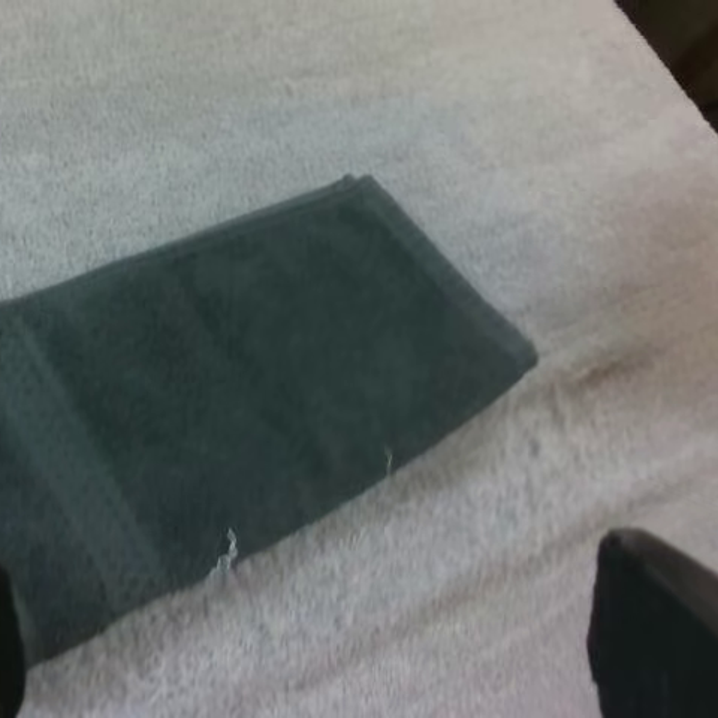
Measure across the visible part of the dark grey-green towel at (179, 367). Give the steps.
Physical span ≈ 13.3 cm
Edge pixels: (125, 260), (269, 544)
Span in the image = √((269 − 125)² + (544 − 260)²) = 318 px
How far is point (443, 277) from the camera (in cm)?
43.9
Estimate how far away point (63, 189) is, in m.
0.393
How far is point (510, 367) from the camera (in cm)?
42.9
